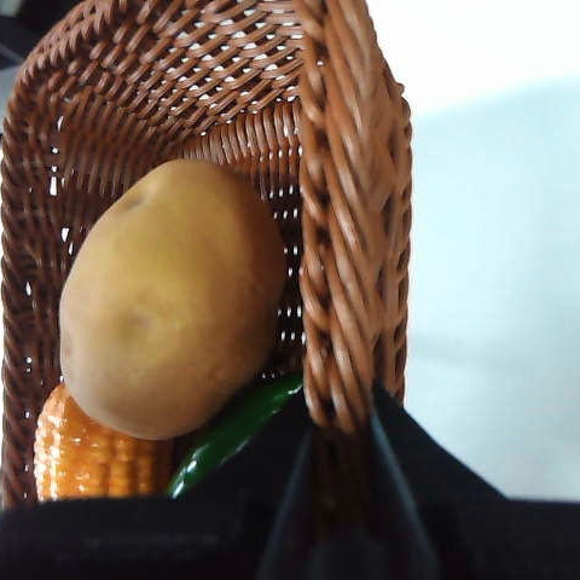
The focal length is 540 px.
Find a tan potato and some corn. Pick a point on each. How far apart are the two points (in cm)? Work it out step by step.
Tan potato: pixel (174, 289), depth ≈ 15.5 cm
Corn: pixel (85, 459), depth ≈ 18.0 cm
Gap in the image plane ≈ 6.7 cm
Depth gap = 18.0 - 15.5 = 2.5 cm
Total distance = √(gap in the image plane² + depth gap²) = √(6.7² + 2.5²) = 7.2 cm
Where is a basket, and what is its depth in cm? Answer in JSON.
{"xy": [278, 91], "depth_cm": 21.1}
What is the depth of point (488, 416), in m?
0.280
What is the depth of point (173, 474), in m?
0.191
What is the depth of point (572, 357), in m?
0.265
